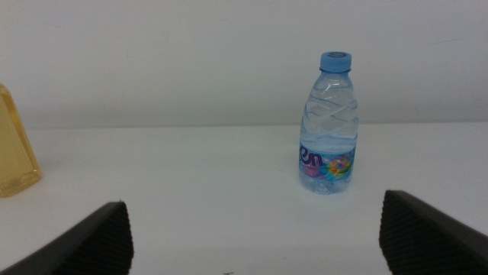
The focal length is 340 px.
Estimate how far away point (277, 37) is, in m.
0.59
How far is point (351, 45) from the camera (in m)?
0.59
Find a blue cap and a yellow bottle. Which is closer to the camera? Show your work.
Blue cap: at (336, 59), depth ~ 35.5 cm
Yellow bottle: at (19, 167), depth ~ 45.3 cm
Compare the depths: 35.5 < 45.3
Closer: blue cap
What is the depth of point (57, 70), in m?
0.61
